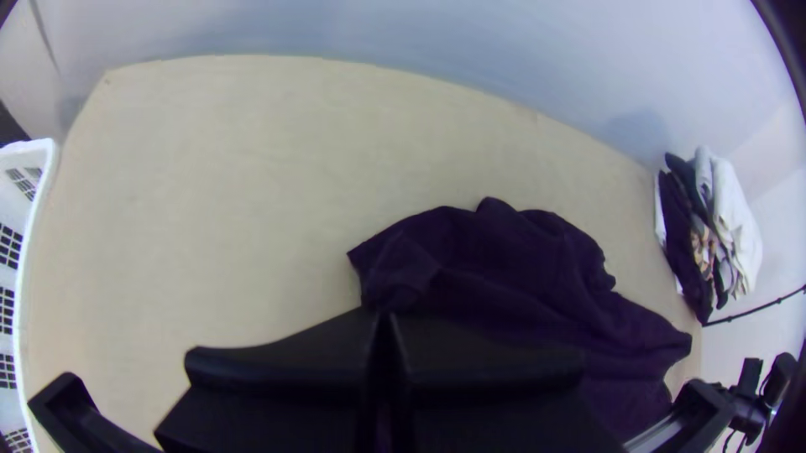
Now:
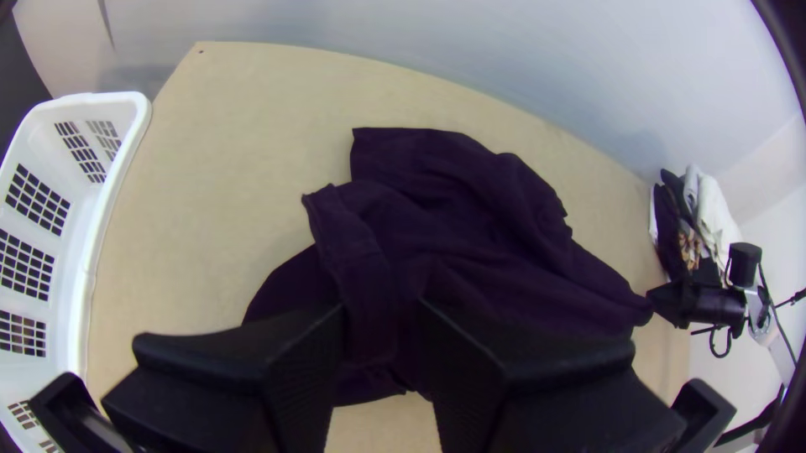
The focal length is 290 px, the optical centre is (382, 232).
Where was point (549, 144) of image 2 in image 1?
[520, 135]
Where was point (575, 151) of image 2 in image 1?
[558, 140]
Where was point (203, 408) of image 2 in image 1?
on the gripper
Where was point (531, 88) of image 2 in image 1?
[498, 66]
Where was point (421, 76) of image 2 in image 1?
[336, 66]
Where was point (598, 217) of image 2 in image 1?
[590, 227]
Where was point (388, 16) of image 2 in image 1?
[306, 2]
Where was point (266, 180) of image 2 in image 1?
[136, 232]
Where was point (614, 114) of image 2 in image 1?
[606, 91]
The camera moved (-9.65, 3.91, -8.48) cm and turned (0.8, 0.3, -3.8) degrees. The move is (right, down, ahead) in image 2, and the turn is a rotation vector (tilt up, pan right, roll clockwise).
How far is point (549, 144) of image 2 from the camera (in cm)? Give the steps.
In image 1: (520, 135)
Lens distortion: too large to triangulate
Depth ≈ 40.1 cm
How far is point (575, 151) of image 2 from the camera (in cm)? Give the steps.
In image 1: (558, 140)
Lens distortion: too large to triangulate
Depth ≈ 42.2 cm
